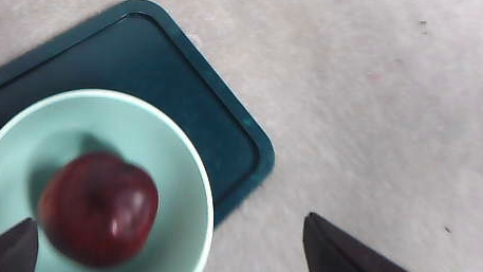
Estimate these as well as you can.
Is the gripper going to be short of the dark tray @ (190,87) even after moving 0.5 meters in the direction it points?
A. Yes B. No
B.

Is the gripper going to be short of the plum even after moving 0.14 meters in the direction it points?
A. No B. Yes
A.

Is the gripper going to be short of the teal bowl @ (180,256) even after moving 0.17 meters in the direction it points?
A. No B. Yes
A.

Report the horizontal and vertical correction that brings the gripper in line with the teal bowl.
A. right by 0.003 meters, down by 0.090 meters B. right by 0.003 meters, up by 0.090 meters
A.

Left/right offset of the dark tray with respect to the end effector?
Right by 0.012 meters

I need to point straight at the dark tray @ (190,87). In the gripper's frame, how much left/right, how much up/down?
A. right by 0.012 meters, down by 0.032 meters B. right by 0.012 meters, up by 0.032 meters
A.

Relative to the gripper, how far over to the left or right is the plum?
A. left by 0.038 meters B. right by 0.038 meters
A.

